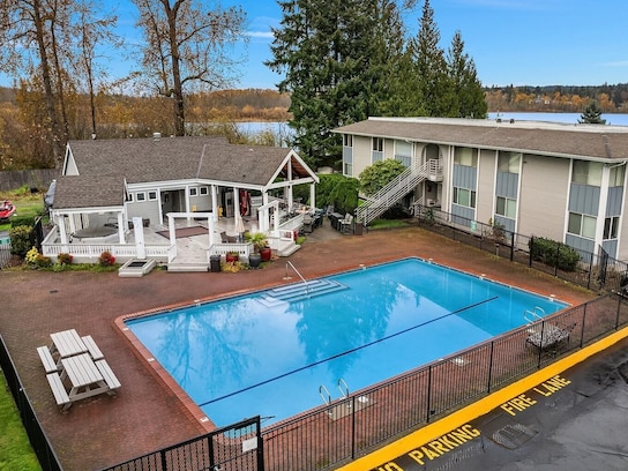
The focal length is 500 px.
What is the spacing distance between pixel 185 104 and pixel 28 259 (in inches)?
984

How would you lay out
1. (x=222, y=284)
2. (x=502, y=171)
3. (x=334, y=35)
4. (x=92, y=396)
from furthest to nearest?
(x=334, y=35) > (x=502, y=171) > (x=222, y=284) > (x=92, y=396)

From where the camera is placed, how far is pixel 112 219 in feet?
92.6

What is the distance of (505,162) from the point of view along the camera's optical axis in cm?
2585

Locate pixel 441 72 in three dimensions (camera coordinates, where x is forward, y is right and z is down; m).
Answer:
(51.69, 13.20, -16.90)

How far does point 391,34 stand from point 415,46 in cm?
487

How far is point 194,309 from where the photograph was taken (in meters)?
18.7

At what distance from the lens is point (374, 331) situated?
56.5ft

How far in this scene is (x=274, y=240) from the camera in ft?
82.7

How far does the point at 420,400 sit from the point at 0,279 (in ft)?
60.2

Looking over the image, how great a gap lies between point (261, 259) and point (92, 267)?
24.9 ft

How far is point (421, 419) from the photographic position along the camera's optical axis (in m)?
11.2

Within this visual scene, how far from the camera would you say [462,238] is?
2777 centimetres

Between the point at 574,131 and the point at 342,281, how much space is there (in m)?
13.6

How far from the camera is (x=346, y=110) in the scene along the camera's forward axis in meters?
45.7

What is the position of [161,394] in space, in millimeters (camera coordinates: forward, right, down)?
(12664, -3838, 3980)

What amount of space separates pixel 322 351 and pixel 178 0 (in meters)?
30.6

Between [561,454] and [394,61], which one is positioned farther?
[394,61]

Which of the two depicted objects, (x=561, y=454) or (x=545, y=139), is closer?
(x=561, y=454)

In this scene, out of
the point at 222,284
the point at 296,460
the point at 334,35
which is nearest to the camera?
the point at 296,460

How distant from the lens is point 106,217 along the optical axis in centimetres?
2829

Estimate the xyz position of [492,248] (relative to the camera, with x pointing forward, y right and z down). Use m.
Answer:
(25.75, 9.14, 0.68)

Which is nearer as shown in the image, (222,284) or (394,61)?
(222,284)
